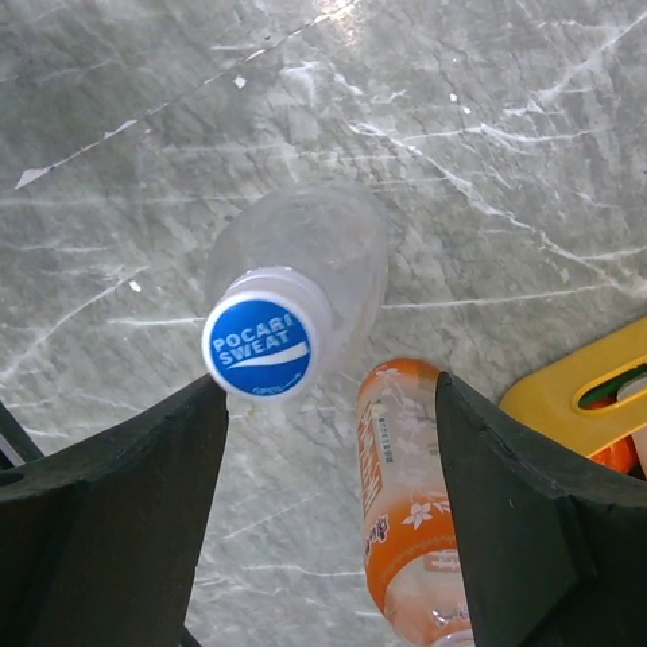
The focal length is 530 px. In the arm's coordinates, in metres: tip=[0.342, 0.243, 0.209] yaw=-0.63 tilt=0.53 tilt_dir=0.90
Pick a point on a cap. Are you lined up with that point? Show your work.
Cap: pixel (267, 326)
Going straight down, the gripper lands at: (337, 245)
Offset right in the picture ~ -0.015 m
Offset up in the picture ~ 0.022 m, ignoring height (the point only appears below the landing spot because of the viewpoint)
Picture right, in the arm's axes = (cos(yaw), sin(yaw)) = (cos(-0.63), sin(-0.63)) = (0.808, -0.589)
Picture up, in the arm's axes = (-sin(yaw), cos(yaw)) = (0.589, 0.808)
Move = offset right * picture right + offset up * picture up = -0.015 * (0.808, -0.589) + 0.022 * (0.589, 0.808) = (0.001, 0.027) m
New position = tip + move = (0.342, 0.243) + (0.001, 0.027) = (0.343, 0.270) m
Distance to move = sqrt(0.001**2 + 0.027**2) = 0.027 m
Lined up (within 0.02 m)? 0.027 >= 0.02, so no
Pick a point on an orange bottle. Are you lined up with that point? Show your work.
Orange bottle: pixel (409, 533)
Going straight down, the gripper lands at: (337, 245)
Offset right in the picture ~ 0.030 m
Offset up in the picture ~ -0.081 m
Picture right, in the arm's axes = (cos(yaw), sin(yaw)) = (cos(-0.63), sin(-0.63)) = (0.808, -0.589)
Picture up, in the arm's axes = (-sin(yaw), cos(yaw)) = (0.589, 0.808)
Move = offset right * picture right + offset up * picture up = 0.030 * (0.808, -0.589) + (-0.081) * (0.589, 0.808) = (-0.023, -0.083) m
New position = tip + move = (0.342, 0.243) + (-0.023, -0.083) = (0.319, 0.160) m
Distance to move = sqrt((-0.023)**2 + (-0.083)**2) = 0.086 m
Lined up (within 0.02 m)? 0.086 >= 0.02, so no
